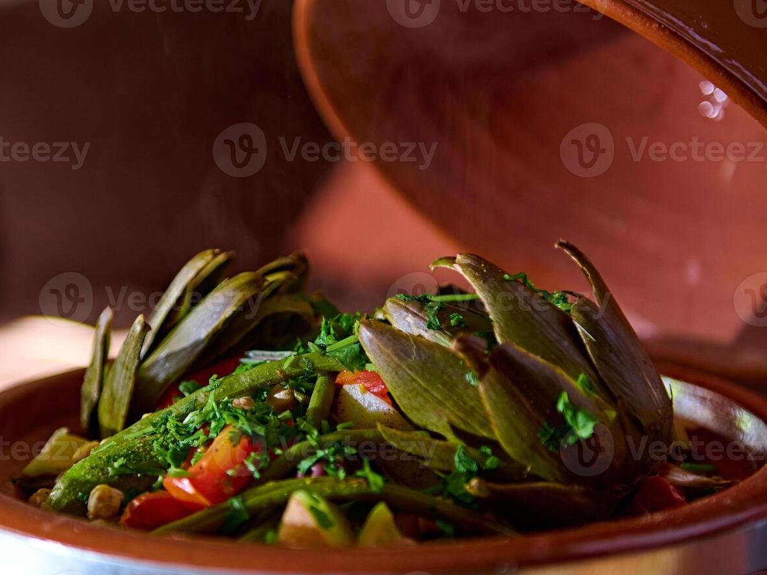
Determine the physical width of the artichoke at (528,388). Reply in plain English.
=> Width-wise, the artichoke at (528,388) comes in at 9.4 cm.
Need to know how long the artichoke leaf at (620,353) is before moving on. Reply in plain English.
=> The estimate for the length of the artichoke leaf at (620,353) is 6.9 cm.
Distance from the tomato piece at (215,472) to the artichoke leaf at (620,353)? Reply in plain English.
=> The artichoke leaf at (620,353) and the tomato piece at (215,472) sit about 12.9 cm from each other.
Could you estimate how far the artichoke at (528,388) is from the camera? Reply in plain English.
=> In this image, the depth of the artichoke at (528,388) is roughly 33.6 cm.
